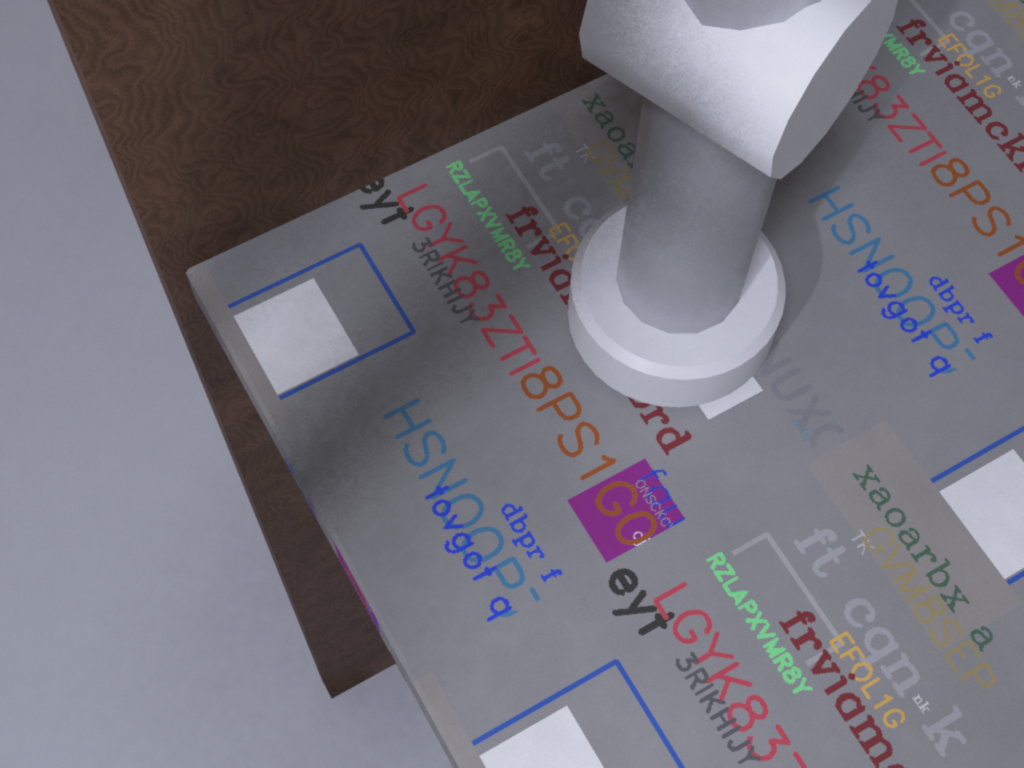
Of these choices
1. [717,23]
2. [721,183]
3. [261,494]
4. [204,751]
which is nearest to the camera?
[717,23]

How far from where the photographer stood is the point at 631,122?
2.309 feet

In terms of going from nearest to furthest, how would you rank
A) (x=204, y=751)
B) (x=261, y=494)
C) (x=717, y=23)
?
(x=717, y=23), (x=261, y=494), (x=204, y=751)

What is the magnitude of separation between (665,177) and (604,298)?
10.7cm

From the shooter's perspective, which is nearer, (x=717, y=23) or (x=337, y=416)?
(x=717, y=23)

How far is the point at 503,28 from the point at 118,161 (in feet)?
0.576

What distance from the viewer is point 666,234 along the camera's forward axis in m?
0.552

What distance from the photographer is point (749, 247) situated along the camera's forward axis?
571mm

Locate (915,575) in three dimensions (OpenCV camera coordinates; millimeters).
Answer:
(166, 79, 607)

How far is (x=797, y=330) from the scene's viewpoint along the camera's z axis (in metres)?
0.656

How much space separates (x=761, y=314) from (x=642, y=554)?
112mm

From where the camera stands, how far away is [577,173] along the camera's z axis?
0.691 m

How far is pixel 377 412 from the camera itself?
0.636 meters

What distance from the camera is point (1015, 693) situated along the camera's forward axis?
586 millimetres

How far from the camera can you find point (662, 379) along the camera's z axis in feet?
2.008

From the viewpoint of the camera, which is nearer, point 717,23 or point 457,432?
point 717,23

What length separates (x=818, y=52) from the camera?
0.438 metres

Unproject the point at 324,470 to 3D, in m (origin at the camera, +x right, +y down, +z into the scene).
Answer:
(-0.079, 0.036, 0.624)

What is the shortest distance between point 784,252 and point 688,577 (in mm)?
163

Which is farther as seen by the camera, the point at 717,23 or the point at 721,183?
the point at 721,183

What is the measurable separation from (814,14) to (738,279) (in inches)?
6.57

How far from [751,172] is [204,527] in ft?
3.325

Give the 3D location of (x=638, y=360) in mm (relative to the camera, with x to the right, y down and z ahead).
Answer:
(52, -10, 611)
